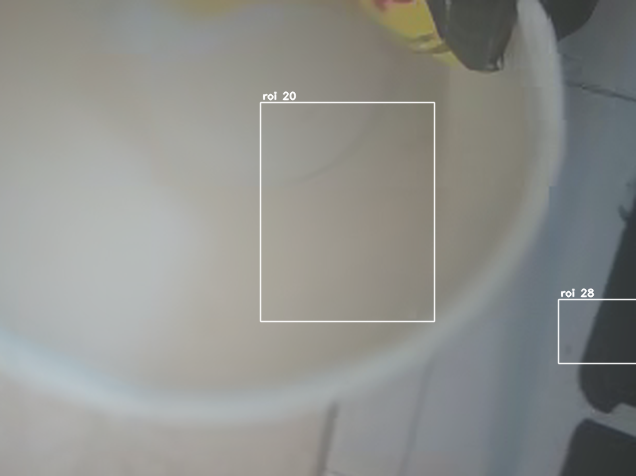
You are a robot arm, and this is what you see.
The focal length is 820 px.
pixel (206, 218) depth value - 14.4 centimeters
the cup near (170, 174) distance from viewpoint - 14.6 centimeters
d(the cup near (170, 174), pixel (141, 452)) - 15.6 centimeters
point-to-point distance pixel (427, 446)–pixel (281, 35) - 92.8 centimeters
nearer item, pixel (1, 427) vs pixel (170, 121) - Pixel (170, 121)
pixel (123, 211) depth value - 13.9 centimeters
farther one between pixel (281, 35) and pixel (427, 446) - Pixel (427, 446)
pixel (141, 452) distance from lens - 27.7 centimeters
